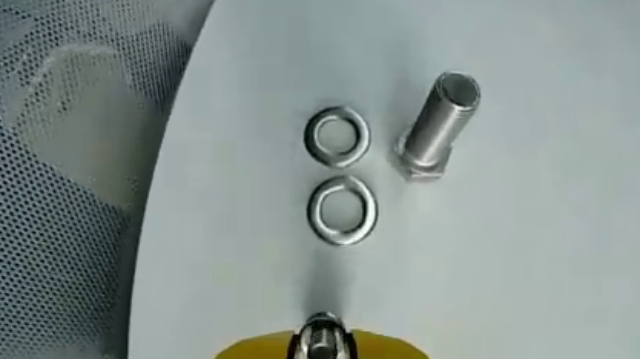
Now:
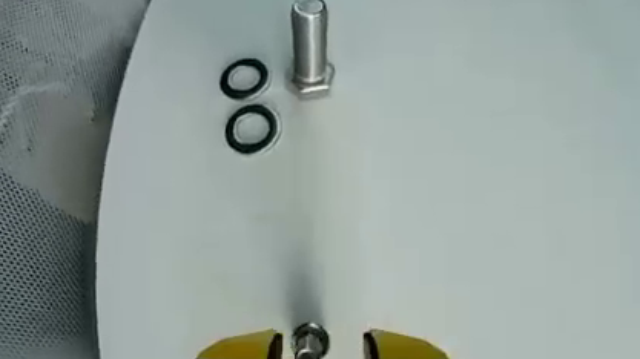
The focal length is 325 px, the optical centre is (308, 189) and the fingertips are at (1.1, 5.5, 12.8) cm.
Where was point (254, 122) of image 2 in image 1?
[347, 203]
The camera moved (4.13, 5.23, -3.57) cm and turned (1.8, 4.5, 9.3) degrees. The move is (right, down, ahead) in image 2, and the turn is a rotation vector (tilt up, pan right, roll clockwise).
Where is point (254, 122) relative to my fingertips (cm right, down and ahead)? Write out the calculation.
In image 1: (347, 203)
Lens distortion: small
Without the rotation = (347, 203) rotated by (-1.8, -4.5, -9.3) degrees = (324, 209)
Shift in y = 209 - 122 = 87 px
Pixels from centre = 209 - 189 = 20 px
Depth = (focal length * move down - pixels from centre * move ahead) / shift = (325 * 5.23 - 20 * (-3.57)) / 87 = (1699.75 - (-71.4)) / 87 = 1771.15 / 87 = 20.4 cm
Right of the camera = (x - centre x) * depth / focal length = (254 - 308) * 20.4 / 325 = -3.4 cm
Down from the camera = (y - centre y) * depth / focal length = (122 - 189) * 20.4 / 325 = -4.2 cm
From the fingertips = (right, down, depth) - fingertips = (-3.4, -4.2, 20.4) - (1.1, 5.5, 12.8) = (-4.5, -9.7, 7.6) cm
If I closed now, would that point be between the fingertips? no
